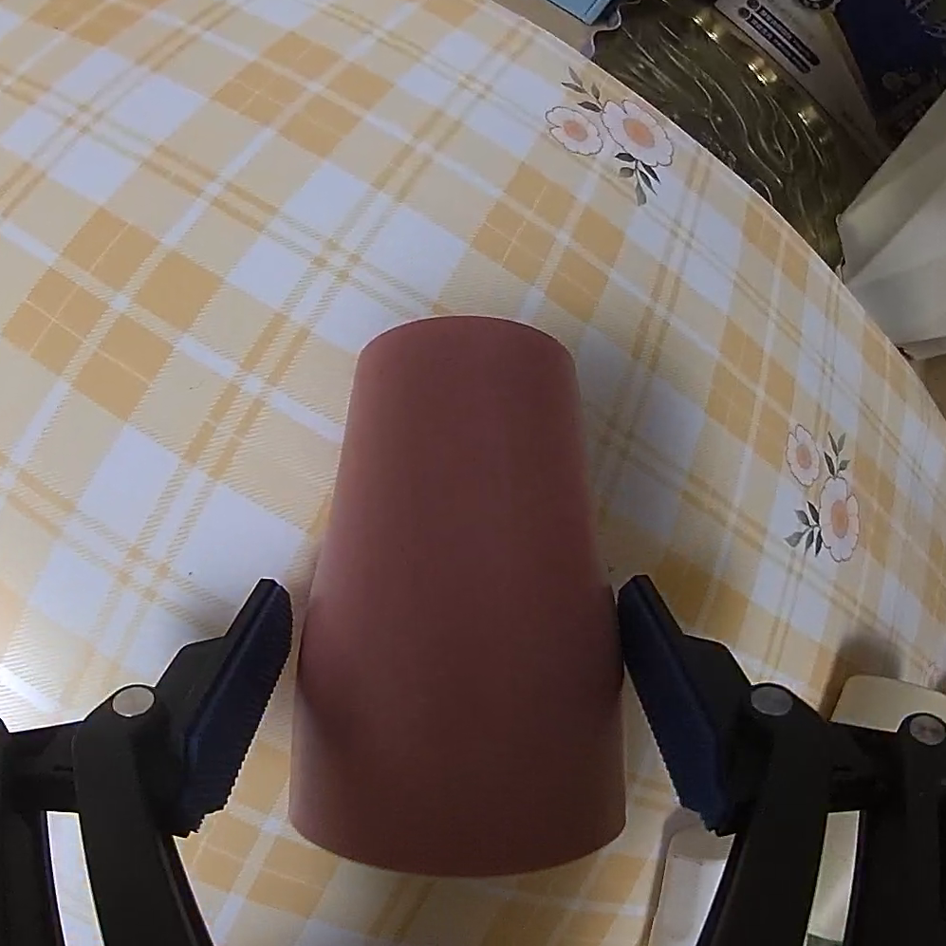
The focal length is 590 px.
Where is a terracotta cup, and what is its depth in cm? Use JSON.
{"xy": [458, 647], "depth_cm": 8.1}
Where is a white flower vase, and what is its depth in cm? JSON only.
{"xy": [928, 279], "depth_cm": 25.1}
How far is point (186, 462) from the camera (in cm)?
13.9
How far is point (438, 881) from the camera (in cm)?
13.4
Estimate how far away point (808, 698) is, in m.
0.198
